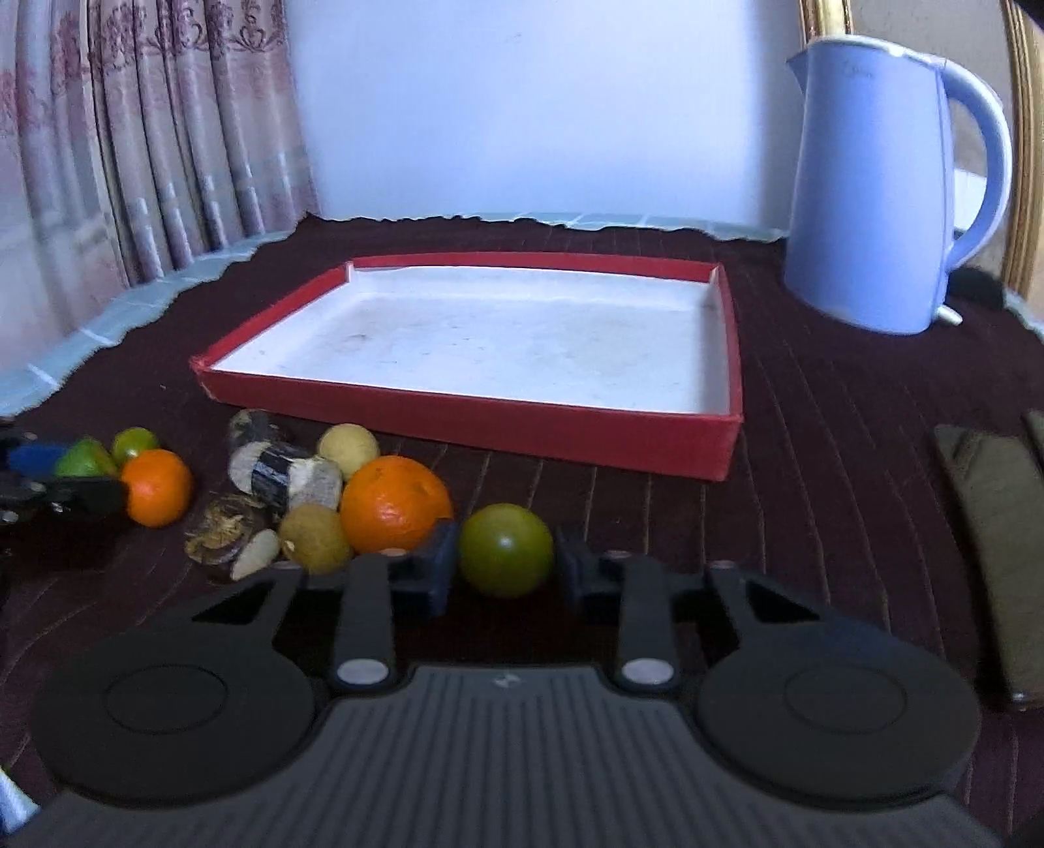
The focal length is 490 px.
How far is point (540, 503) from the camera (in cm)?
19.8
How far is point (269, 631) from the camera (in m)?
0.063
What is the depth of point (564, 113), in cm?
79.1
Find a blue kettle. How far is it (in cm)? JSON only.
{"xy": [872, 245], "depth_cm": 27.6}
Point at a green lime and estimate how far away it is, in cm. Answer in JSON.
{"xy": [506, 546], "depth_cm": 12.9}
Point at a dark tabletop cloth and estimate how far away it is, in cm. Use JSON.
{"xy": [835, 499], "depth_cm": 17.2}
